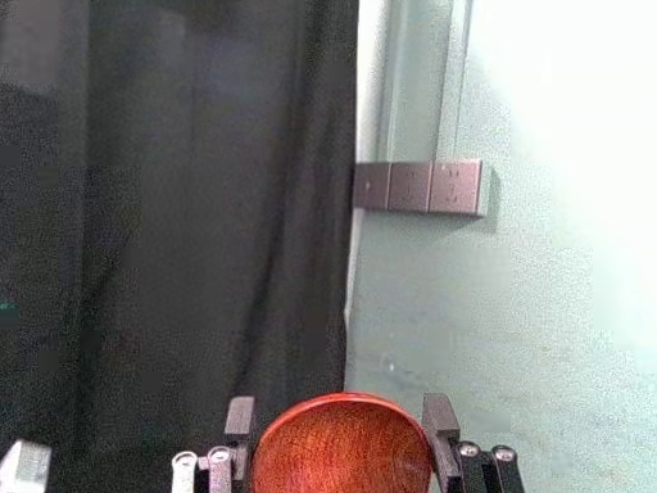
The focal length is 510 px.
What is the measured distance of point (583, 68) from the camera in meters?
0.729

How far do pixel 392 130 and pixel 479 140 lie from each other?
17.6cm

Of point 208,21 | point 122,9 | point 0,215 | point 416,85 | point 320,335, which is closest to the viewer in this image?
point 0,215

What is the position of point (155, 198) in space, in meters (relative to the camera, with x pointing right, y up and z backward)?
(-0.284, 0.079, -0.815)

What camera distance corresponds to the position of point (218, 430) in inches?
37.67

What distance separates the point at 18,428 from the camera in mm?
743

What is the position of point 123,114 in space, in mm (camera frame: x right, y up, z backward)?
(-318, 205, -763)

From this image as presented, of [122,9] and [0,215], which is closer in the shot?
[0,215]

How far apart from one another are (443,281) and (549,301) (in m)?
0.178

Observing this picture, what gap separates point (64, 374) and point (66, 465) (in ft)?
0.509

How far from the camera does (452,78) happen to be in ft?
2.829

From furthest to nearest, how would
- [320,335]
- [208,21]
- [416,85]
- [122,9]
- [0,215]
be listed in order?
1. [320,335]
2. [416,85]
3. [208,21]
4. [122,9]
5. [0,215]

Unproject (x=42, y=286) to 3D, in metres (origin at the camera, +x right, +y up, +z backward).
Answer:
(-0.422, -0.060, -0.727)

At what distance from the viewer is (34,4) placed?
2.166 ft

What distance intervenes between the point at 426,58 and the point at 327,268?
16.81 inches

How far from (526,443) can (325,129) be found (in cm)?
62.5

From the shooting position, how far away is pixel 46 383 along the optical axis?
0.754 meters

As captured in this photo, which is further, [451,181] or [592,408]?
[451,181]

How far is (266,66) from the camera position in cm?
88.4

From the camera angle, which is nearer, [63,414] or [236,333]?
[63,414]

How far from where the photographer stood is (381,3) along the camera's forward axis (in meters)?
0.940

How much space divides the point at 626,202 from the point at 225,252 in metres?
0.624

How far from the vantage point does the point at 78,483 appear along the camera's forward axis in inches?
30.53
